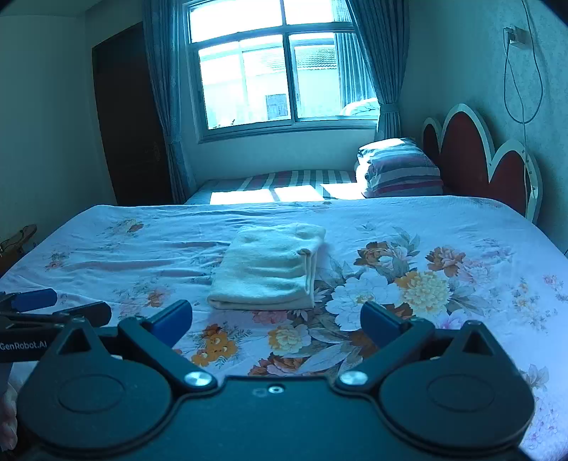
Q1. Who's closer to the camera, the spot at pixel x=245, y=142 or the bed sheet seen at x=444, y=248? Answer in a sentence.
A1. Pretty sure it's the bed sheet seen at x=444, y=248.

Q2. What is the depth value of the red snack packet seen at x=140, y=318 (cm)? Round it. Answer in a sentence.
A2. I don't see the red snack packet anywhere in the frame.

